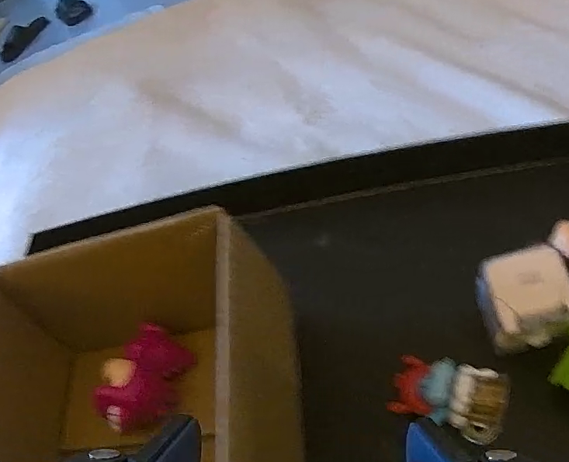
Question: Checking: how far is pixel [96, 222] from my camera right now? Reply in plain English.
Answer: About 38.3 centimetres from the camera.

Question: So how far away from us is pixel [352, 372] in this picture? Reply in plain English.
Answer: Maybe 29.1 centimetres.

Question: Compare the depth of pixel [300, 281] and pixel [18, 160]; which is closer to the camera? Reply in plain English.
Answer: Pixel [300, 281] is closest.

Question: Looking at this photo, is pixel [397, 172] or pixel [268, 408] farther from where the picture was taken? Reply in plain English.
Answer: Pixel [397, 172] is the farther one.

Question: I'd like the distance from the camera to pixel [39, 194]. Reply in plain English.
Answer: That's 49.2 centimetres.

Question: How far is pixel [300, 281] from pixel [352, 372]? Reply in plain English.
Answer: Straight line: 6.7 centimetres.

